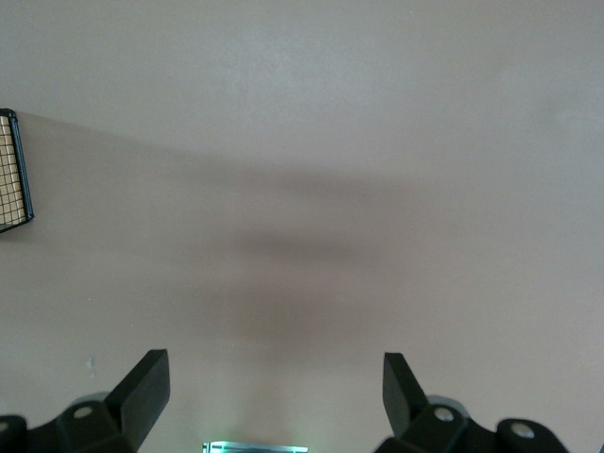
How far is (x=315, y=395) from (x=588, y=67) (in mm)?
662

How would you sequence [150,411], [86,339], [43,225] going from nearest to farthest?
1. [150,411]
2. [43,225]
3. [86,339]

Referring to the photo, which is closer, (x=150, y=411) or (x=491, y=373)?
(x=150, y=411)

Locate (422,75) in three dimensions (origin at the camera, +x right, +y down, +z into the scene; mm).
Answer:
(162, -210, 499)

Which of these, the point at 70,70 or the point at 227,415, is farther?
the point at 227,415

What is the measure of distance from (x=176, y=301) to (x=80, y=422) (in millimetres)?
507

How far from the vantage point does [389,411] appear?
0.14 meters

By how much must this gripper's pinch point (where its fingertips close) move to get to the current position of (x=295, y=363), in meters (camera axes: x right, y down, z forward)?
(-0.004, 0.176, 0.467)

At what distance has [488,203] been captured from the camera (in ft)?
1.83

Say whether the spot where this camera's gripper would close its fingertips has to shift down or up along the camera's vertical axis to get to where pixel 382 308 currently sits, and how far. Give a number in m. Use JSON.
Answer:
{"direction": "down", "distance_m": 0.073}

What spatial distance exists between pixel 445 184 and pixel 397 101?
0.470ft

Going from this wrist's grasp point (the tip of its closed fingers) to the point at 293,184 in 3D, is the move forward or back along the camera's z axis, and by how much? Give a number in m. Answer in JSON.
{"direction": "forward", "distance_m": 0.374}

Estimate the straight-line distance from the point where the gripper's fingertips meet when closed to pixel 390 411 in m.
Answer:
0.05

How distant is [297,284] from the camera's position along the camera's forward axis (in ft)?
1.92

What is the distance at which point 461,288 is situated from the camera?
59.8 cm

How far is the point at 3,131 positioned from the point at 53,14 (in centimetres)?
16.7

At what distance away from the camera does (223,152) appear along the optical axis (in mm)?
520

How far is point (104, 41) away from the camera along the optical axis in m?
0.47

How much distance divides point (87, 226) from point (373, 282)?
0.45 m

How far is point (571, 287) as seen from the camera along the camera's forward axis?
0.60 metres

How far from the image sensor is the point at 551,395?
671 millimetres

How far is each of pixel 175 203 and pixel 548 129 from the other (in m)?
0.56

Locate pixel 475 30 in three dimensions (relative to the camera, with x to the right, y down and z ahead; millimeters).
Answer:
(229, -265, 485)

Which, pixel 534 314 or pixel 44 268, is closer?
pixel 44 268

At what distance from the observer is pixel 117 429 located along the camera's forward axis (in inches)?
4.27

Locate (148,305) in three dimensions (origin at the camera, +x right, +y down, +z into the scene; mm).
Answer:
(-252, 125, 588)

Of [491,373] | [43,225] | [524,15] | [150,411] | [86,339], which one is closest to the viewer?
[150,411]
